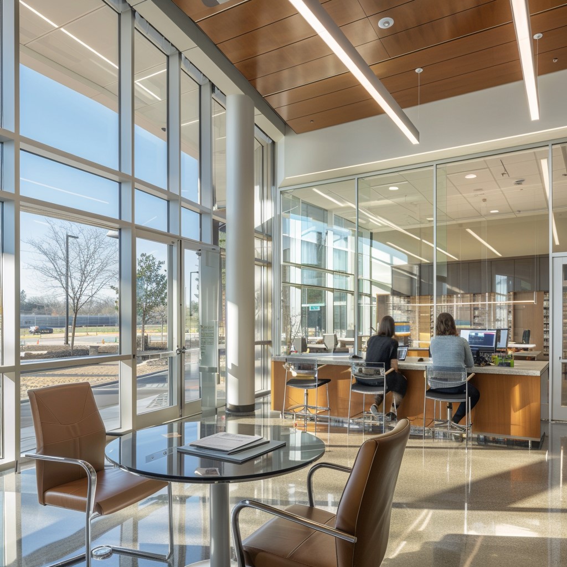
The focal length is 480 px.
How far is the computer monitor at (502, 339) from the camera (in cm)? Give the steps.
Edge pixels: (503, 328), (502, 351)
True span ≈ 29.5 cm
Apparent span = √((503 - 502)² + (351 - 328)²) = 23 px
Depth = focal length · true span / apparent span = 480 · 29.5 / 23 = 615.7 cm
